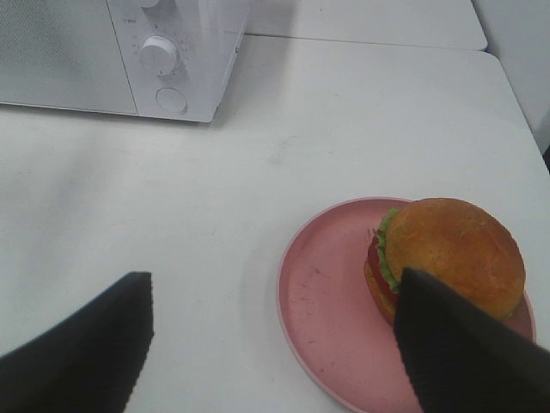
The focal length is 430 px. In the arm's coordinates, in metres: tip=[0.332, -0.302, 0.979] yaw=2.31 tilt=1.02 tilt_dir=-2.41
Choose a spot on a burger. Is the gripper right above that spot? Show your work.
Burger: at (451, 253)
Where the gripper would land: below the picture
Error right in the picture ≈ 0.132 m
Error up in the picture ≈ 0.102 m
Picture right, in the arm's axes = (cos(yaw), sin(yaw)) = (cos(2.31), sin(2.31)) = (-0.674, 0.739)
Picture up, in the arm's axes = (-sin(yaw), cos(yaw)) = (-0.739, -0.674)
Move = error right · picture right + error up · picture up = 0.132 · (-0.674, 0.739) + 0.102 · (-0.739, -0.674) = (-0.164, 0.029) m
New position = tip + move = (0.332, -0.302) + (-0.164, 0.029) = (0.168, -0.273) m
Length of the move = √((-0.164)² + 0.029²) = 0.167 m
Lined up (within 0.02 m)? 0.167 ≥ 0.02, so no
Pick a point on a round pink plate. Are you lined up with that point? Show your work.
Round pink plate: at (326, 301)
Where the gripper would land: below the picture
Error right in the picture ≈ 0.057 m
Error up in the picture ≈ 0.107 m
Picture right, in the arm's axes = (cos(yaw), sin(yaw)) = (cos(2.31), sin(2.31)) = (-0.674, 0.739)
Picture up, in the arm's axes = (-sin(yaw), cos(yaw)) = (-0.739, -0.674)
Move = error right · picture right + error up · picture up = 0.057 · (-0.674, 0.739) + 0.107 · (-0.739, -0.674) = (-0.117, -0.030) m
New position = tip + move = (0.332, -0.302) + (-0.117, -0.030) = (0.215, -0.332) m
Length of the move = √((-0.117)² + (-0.030)²) = 0.121 m
Lined up (within 0.02 m)? 0.121 ≥ 0.02, so no
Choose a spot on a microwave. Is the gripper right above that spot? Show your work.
Microwave: at (130, 52)
Where the gripper would land: below the picture
Error right in the picture ≈ -0.147 m
Error up in the picture ≈ 0.355 m
Picture right, in the arm's axes = (cos(yaw), sin(yaw)) = (cos(2.31), sin(2.31)) = (-0.674, 0.739)
Picture up, in the arm's axes = (-sin(yaw), cos(yaw)) = (-0.739, -0.674)
Move = error right · picture right + error up · picture up = -0.147 · (-0.674, 0.739) + 0.355 · (-0.739, -0.674) = (-0.163, -0.348) m
New position = tip + move = (0.332, -0.302) + (-0.163, -0.348) = (0.169, -0.650) m
Length of the move = √((-0.163)² + (-0.348)²) = 0.384 m
Lined up (within 0.02 m)? 0.384 ≥ 0.02, so no
